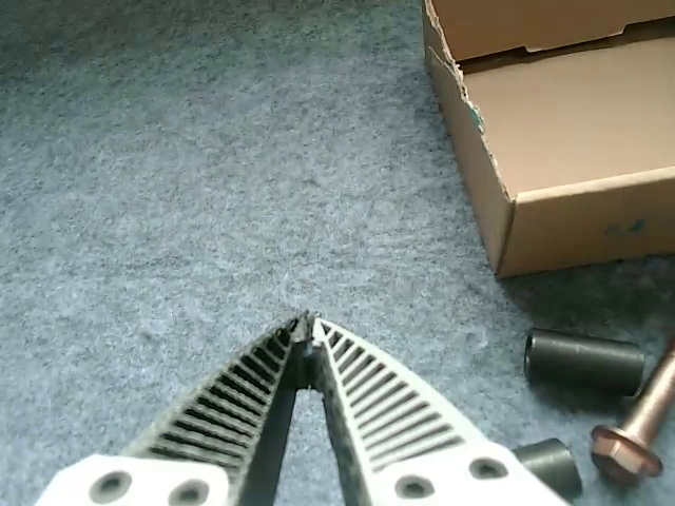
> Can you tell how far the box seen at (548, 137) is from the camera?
~228 mm
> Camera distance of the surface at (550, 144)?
~225 mm
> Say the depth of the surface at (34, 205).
~276 mm
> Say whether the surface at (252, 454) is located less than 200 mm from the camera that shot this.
yep
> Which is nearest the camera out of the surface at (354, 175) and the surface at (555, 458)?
the surface at (555, 458)
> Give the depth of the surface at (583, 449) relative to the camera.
~159 mm
